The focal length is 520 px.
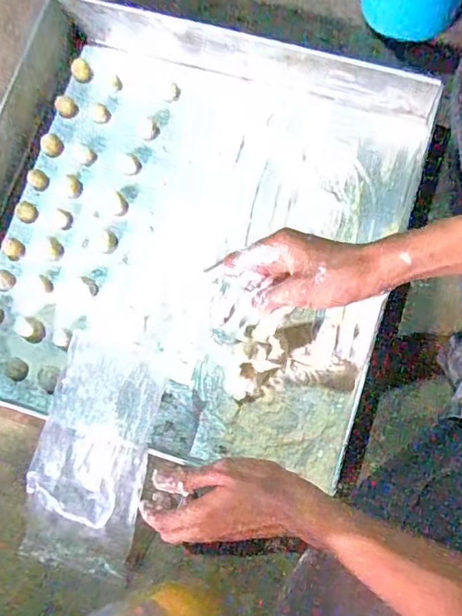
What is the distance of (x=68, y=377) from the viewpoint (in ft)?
1.603

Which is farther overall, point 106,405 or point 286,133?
point 286,133

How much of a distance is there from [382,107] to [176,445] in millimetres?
441

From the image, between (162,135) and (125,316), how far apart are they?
21.5 cm

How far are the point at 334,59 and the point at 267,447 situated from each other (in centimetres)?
41.5

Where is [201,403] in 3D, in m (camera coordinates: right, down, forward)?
(-0.028, 0.102, 0.543)

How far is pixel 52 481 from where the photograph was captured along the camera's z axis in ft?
1.581

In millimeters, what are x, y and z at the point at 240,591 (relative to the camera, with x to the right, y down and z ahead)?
(10, 268, 464)

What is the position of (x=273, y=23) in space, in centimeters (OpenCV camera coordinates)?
(5.6, -34.3, 66.4)

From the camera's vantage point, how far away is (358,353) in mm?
534

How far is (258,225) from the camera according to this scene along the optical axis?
0.581 m

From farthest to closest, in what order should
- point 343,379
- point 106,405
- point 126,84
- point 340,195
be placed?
point 126,84 > point 340,195 > point 343,379 > point 106,405

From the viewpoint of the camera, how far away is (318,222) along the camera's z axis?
1.908ft

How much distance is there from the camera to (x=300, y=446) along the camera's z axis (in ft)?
1.699

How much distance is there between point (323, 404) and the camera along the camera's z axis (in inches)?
20.77

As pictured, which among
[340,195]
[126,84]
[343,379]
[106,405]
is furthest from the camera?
[126,84]

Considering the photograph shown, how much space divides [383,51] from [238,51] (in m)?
0.175

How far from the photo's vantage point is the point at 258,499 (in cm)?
42.2

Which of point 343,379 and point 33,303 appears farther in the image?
point 33,303

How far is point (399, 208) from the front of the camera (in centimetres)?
57.0

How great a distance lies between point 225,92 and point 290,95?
0.077 meters

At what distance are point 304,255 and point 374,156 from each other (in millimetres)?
253
